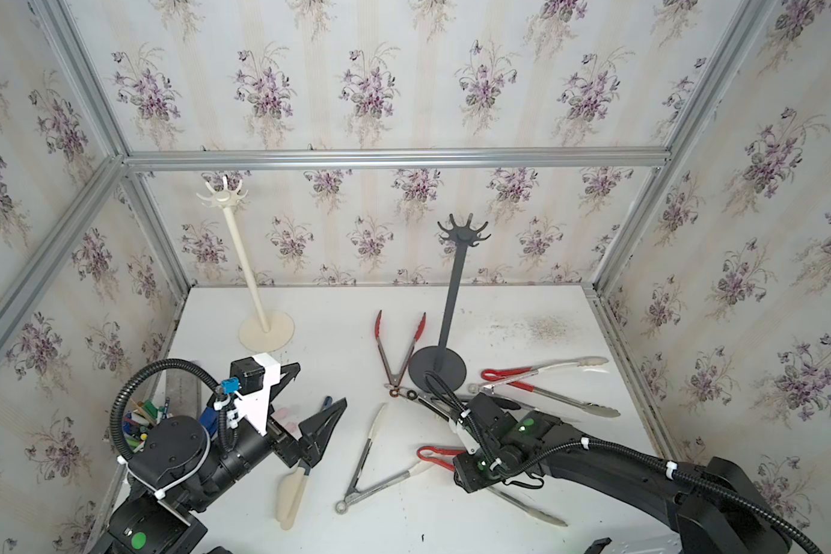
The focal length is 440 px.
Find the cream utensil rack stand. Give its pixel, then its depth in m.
(264, 332), 1.118 m
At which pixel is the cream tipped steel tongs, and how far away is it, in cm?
(353, 493), 85.1 cm
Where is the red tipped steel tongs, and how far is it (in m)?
(394, 378), 1.024 m
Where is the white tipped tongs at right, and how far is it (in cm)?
(581, 363), 106.7 cm
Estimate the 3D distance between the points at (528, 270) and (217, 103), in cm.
88.5
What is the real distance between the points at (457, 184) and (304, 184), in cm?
36.7
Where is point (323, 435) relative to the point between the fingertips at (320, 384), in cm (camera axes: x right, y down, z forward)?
0.9, 6.0, -4.1
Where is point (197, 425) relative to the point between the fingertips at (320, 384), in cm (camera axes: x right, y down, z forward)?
-10.3, 2.3, -14.9
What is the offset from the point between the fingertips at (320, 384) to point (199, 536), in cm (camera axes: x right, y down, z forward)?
-11.5, 15.1, -11.6
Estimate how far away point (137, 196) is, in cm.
100.6
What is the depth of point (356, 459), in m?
0.908
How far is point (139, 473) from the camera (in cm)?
41.5
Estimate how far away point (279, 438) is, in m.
0.501
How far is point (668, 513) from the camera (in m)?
0.462
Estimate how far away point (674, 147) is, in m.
0.953
